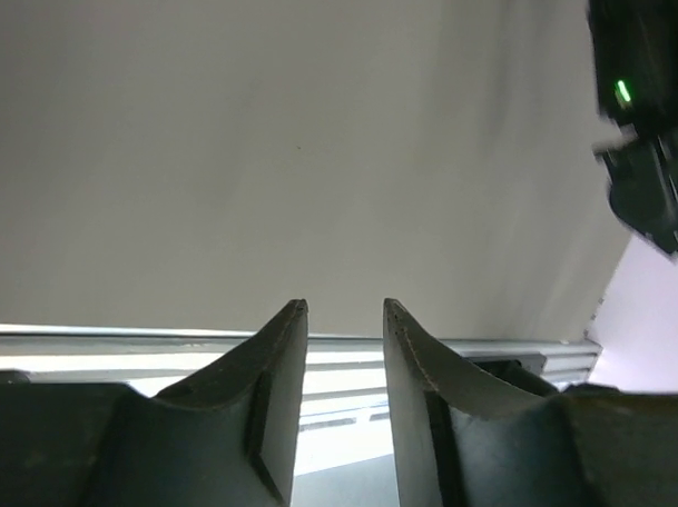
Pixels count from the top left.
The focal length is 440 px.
point x=440, y=478 camera distance:
59 millimeters.
depth at point x=404, y=57:
303 millimeters.
depth reading for point x=1, y=103:
192 millimeters.
deeper of point x=337, y=311 and point x=224, y=288:
Point x=337, y=311.
point x=333, y=161 observed depth:
302 millimeters.
